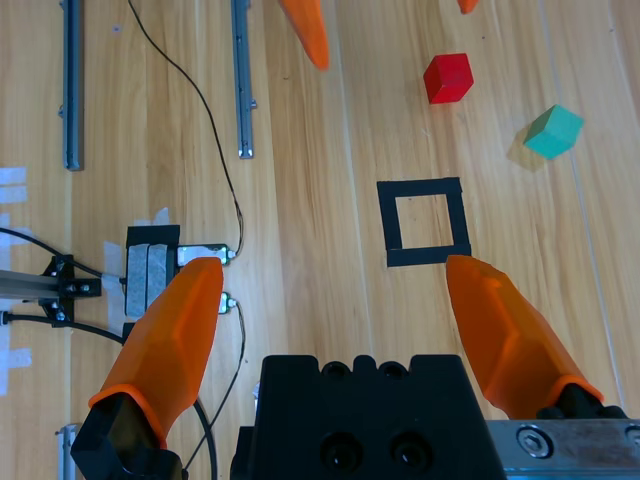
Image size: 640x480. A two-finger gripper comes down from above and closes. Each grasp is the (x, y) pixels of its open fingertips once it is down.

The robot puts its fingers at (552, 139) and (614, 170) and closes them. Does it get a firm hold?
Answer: No

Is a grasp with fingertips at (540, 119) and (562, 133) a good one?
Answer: No

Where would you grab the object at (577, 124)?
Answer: [[516, 119], [578, 150]]

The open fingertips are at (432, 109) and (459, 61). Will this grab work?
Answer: Yes

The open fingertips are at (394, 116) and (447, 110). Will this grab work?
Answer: No

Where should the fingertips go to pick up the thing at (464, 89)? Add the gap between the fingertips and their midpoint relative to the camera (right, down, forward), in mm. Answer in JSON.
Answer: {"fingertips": [[415, 92], [475, 86]], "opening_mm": 79, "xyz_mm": [155, -196, 481]}

